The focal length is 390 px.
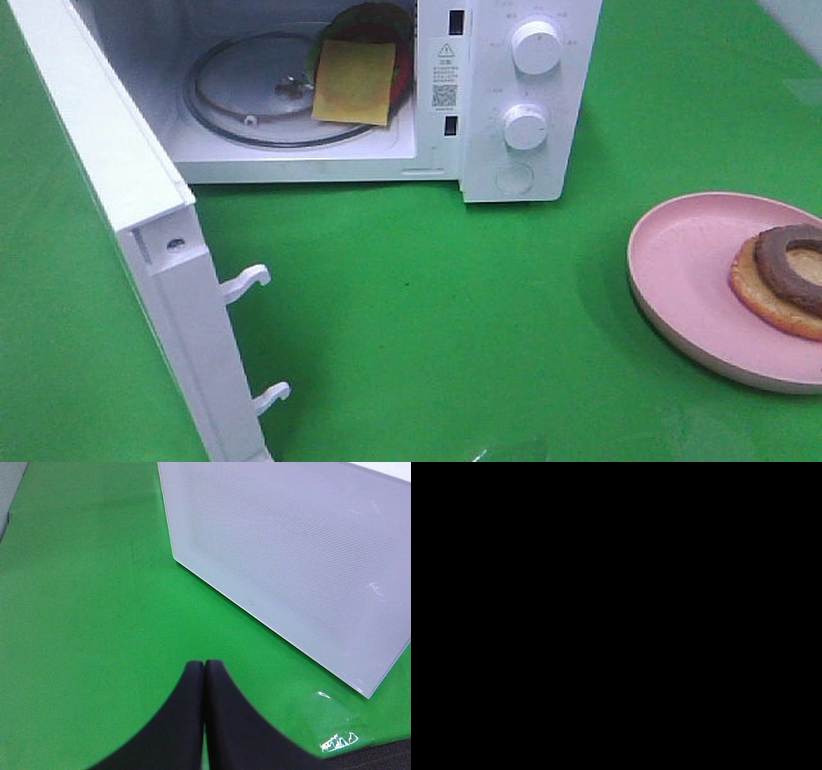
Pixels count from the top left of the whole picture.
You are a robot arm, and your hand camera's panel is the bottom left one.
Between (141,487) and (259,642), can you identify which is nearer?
(259,642)

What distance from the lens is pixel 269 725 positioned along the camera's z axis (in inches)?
3.21

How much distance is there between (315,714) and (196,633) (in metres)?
0.108

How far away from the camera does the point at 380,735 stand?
0.830 ft

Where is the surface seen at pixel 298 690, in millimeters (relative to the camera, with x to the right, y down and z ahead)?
(63, 51, 275)

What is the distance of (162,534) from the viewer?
39.6cm

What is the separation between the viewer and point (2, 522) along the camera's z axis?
0.426 meters

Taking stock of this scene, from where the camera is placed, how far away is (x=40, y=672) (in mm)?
291

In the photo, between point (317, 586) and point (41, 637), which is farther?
point (41, 637)

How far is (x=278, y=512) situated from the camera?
19.9 centimetres

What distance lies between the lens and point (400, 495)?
145mm

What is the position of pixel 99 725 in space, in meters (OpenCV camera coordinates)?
(-0.073, 0.072, 0.263)

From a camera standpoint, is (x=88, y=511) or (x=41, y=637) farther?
(x=88, y=511)

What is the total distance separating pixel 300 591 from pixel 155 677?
0.126 m

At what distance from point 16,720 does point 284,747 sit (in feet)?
0.813

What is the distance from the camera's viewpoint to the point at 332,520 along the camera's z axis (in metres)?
0.175

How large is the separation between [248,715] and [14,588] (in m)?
0.324

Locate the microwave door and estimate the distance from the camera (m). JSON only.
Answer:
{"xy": [289, 558], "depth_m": 0.215}
